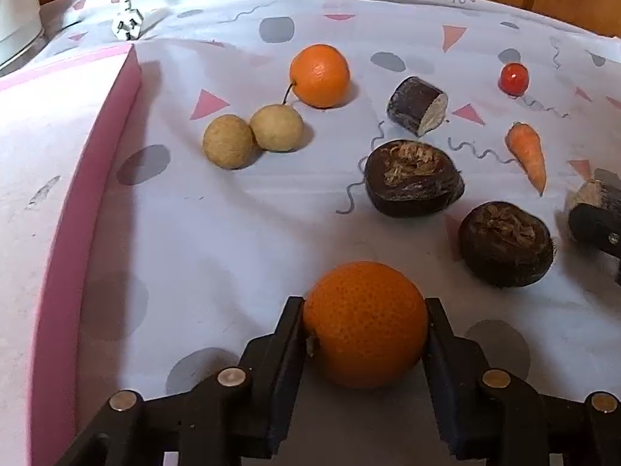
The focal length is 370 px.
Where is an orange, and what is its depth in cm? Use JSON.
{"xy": [365, 323], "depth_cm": 9.4}
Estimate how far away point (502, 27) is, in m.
0.416
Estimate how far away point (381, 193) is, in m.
0.165
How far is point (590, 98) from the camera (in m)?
0.340
